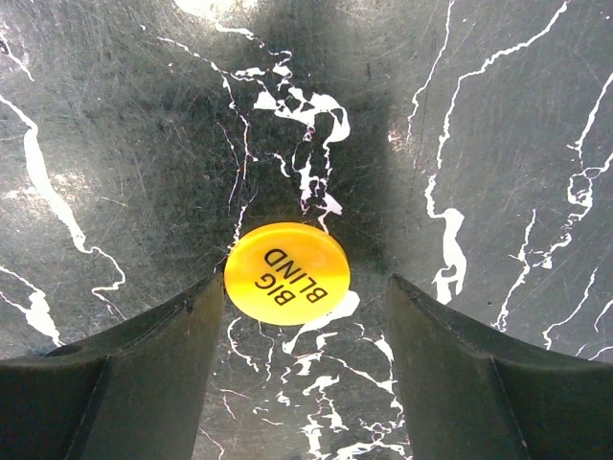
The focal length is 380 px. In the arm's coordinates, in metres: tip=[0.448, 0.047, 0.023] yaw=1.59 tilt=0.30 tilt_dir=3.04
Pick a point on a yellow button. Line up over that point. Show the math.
Yellow button: at (285, 275)
Where the gripper would land: (303, 283)
Gap right in the image: about -0.007 m
Gap up in the image: about 0.006 m
Image right, in the arm's axes = (cos(yaw), sin(yaw)) = (cos(1.59), sin(1.59)) = (-0.019, 1.000)
Image up, in the arm's axes = (-sin(yaw), cos(yaw)) = (-1.000, -0.019)
Move = gap right * image right + gap up * image up = -0.007 * (-0.019, 1.000) + 0.006 * (-1.000, -0.019) = (-0.006, -0.007) m
Target = tip + move = (0.448, 0.047) + (-0.006, -0.007) = (0.442, 0.040) m
Length of the move = sqrt((-0.006)^2 + (-0.007)^2) = 0.009 m
Already lined up (within 0.02 m)? 0.009 < 0.02, so yes
